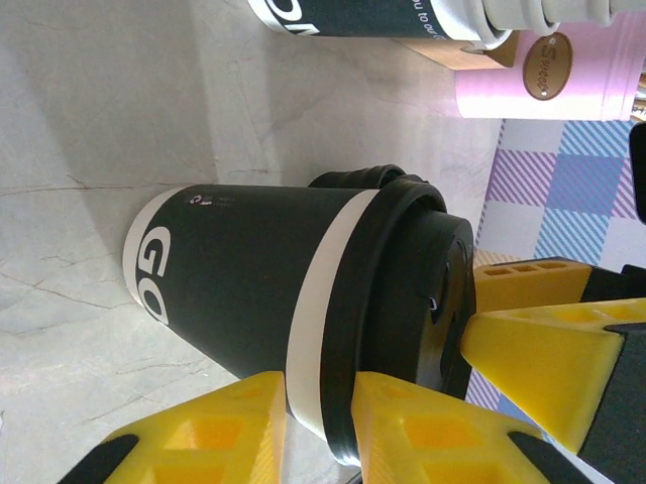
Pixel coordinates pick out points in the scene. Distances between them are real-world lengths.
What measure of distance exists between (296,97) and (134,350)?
0.159 m

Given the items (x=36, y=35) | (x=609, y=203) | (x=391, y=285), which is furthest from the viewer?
(x=609, y=203)

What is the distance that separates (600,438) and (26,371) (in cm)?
18.5

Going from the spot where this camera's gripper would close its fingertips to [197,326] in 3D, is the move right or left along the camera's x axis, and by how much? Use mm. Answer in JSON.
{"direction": "left", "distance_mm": 41}

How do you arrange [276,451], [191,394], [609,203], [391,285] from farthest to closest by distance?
[609,203] → [191,394] → [391,285] → [276,451]

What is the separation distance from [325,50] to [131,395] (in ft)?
0.713

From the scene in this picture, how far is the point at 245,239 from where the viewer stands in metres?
0.123

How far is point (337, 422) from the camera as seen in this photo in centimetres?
9.7

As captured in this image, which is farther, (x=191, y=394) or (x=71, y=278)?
(x=191, y=394)

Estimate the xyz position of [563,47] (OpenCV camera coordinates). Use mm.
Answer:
(222, -176, 353)

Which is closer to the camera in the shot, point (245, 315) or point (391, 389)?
point (391, 389)

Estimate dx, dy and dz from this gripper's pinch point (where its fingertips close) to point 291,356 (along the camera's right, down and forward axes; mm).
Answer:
(-8, -6, 10)

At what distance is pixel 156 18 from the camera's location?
0.512 feet

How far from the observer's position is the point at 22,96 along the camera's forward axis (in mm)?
127

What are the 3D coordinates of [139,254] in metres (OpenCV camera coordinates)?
(-0.069, 0.004, 0.154)

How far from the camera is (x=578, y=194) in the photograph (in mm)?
611

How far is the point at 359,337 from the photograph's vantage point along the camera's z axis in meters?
0.094

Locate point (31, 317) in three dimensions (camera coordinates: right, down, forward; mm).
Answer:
(-103, 27, 142)

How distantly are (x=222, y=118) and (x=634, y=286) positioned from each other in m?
0.193

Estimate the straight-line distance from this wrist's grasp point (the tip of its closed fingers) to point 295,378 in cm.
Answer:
1.1

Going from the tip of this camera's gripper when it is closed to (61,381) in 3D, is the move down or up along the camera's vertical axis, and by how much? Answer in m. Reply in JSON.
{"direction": "down", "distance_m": 0.020}

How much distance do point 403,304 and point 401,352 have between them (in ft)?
0.038

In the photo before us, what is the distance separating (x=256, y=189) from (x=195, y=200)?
0.025 metres

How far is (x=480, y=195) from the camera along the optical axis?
590 mm

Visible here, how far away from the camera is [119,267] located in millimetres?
165

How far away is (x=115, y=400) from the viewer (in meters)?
0.176

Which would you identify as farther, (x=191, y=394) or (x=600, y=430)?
(x=191, y=394)
